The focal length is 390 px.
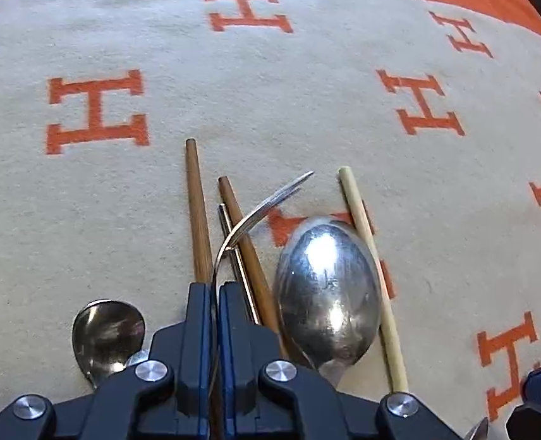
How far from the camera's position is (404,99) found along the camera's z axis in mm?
204

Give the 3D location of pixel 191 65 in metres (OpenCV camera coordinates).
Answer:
(-0.038, -0.076, 0.178)

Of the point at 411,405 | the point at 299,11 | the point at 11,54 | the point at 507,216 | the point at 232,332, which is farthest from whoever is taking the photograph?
the point at 299,11

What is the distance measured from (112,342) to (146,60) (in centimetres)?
13.3

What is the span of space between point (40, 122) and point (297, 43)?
5.59 inches

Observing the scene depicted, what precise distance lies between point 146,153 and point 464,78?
21.2 centimetres

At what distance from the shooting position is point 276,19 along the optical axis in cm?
20.6

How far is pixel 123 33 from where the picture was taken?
0.18 metres

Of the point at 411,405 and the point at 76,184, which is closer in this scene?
the point at 411,405

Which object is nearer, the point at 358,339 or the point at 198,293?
the point at 198,293

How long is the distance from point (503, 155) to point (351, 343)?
0.531 ft

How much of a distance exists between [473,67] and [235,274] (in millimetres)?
227

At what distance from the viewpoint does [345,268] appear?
0.482 feet

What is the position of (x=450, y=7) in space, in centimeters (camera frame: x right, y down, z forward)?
(16.0, -17.2, 26.8)

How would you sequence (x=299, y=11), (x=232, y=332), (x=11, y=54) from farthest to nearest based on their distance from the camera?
(x=299, y=11), (x=11, y=54), (x=232, y=332)

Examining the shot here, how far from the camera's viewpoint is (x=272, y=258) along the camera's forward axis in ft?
0.50

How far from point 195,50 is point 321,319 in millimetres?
142

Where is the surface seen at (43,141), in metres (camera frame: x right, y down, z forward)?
(-0.097, -0.034, 0.146)

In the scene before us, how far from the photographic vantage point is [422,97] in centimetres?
20.9

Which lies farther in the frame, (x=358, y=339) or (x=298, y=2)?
(x=298, y=2)

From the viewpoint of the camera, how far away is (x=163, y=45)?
0.18 metres

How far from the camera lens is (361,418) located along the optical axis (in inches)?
3.00

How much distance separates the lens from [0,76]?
5.98 inches
